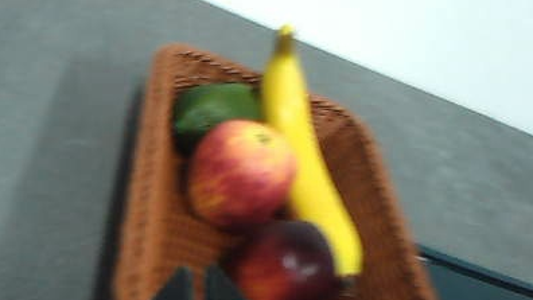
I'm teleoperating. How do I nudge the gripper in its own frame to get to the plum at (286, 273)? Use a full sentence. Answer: The hand-frame displacement from the fingertips to the plum at (286, 273) is 4.6 cm right, 11.4 cm down and 17.9 cm forward.
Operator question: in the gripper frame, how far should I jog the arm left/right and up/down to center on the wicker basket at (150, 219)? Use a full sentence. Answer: The in-plane displacement from the gripper axis to the wicker basket at (150, 219) amounts to 2.6 cm left and 7.9 cm down.
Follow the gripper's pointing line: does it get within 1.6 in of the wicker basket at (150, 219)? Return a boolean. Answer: False
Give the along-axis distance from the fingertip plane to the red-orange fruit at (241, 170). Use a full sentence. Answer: Only counting the approach direction, the red-orange fruit at (241, 170) is forward of the fingertip plane by 24.3 cm.
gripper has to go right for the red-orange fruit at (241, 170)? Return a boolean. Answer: True
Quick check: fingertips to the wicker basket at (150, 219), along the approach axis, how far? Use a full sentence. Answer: Along the gripper's pointing direction, the wicker basket at (150, 219) lies ahead of the fingertips by 17.6 cm.
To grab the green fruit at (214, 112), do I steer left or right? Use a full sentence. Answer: Horizontally, the green fruit at (214, 112) is offset from the gripper to the right.
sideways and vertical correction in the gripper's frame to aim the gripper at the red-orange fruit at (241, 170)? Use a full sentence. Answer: In the gripper's frame, pointing the fingers straight at the red-orange fruit at (241, 170) calls for a shift of 2.6 cm right and 8.0 cm down.
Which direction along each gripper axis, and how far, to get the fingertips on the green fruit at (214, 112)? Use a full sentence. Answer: The fingertips will meet the green fruit at (214, 112) after a gripper-frame move of 1.0 cm right, 6.5 cm down and 31.2 cm forward.
